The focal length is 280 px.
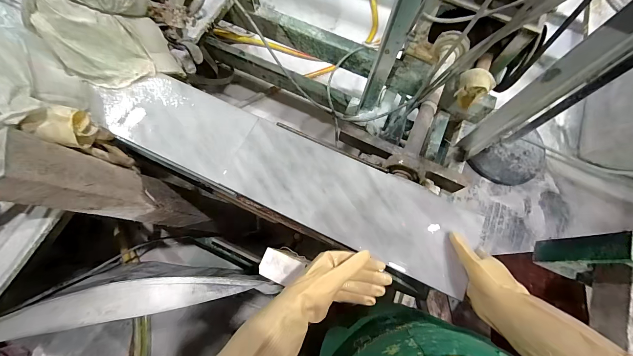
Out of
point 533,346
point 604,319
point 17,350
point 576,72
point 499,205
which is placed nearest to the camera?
point 533,346

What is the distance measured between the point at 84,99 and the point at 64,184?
178 mm

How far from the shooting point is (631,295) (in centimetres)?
59.1

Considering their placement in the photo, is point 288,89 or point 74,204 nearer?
point 74,204

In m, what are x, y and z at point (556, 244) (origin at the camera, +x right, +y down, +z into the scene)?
(0.606, 0.168, 0.699)

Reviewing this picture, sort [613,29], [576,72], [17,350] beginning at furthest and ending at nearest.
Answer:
[17,350] → [576,72] → [613,29]

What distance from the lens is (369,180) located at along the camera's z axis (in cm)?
50.3

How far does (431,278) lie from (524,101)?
519mm

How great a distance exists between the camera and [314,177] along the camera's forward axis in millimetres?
507

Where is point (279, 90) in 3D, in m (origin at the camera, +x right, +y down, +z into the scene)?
(-0.181, -0.430, 1.360)

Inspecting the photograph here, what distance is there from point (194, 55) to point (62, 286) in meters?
0.684

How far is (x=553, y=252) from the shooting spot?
0.704 meters

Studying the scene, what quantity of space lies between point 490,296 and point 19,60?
30.83 inches

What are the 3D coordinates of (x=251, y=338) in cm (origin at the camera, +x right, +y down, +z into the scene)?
(-7.7, 19.0, 33.0)

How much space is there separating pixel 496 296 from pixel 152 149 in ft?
1.959

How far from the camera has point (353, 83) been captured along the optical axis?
1403 mm

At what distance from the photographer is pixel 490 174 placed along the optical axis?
4.333 feet

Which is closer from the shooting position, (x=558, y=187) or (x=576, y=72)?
(x=576, y=72)

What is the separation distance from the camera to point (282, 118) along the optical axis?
1402 millimetres

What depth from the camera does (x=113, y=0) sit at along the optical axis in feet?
1.604

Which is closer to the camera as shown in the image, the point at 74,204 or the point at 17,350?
the point at 74,204

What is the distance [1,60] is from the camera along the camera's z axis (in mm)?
413

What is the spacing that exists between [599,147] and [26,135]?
6.571 ft
